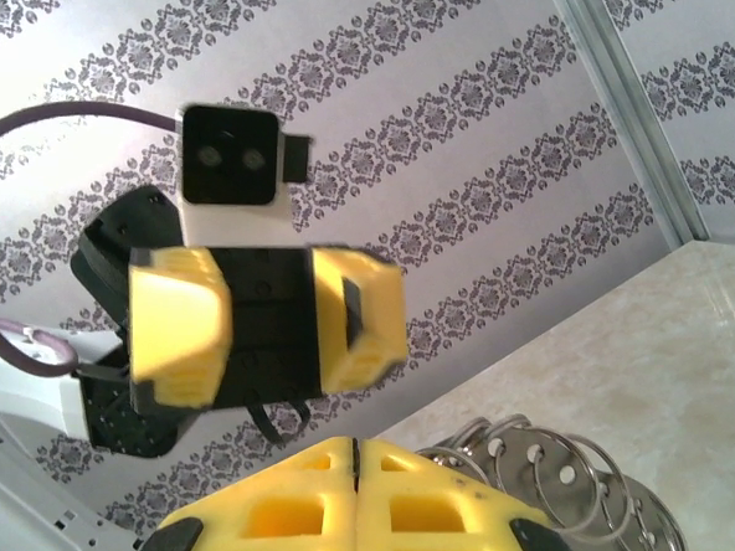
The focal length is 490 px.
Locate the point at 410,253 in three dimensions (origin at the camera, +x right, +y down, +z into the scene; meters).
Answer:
(0.062, -0.032, 0.718)

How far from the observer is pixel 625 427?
0.457m

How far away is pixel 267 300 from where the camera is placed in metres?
0.209

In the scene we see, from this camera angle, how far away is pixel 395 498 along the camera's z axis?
2.73 inches

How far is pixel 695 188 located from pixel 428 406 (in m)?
0.486

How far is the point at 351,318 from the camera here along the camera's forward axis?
154mm

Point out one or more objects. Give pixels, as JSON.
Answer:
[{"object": "rings", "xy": [568, 474]}]

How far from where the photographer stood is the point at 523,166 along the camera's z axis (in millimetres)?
715

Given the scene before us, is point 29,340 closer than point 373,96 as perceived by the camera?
Yes

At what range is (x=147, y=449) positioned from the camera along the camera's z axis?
0.294 meters

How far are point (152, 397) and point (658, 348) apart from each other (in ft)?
1.781

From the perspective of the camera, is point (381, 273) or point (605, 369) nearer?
point (381, 273)

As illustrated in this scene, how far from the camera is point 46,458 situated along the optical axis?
27.94 inches

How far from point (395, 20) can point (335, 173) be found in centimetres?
22.0

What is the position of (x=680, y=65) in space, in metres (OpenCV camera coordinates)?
(0.383, -0.257, 0.603)

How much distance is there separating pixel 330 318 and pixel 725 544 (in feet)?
1.081

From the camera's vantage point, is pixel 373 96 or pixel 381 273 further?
pixel 373 96

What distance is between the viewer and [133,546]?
420mm
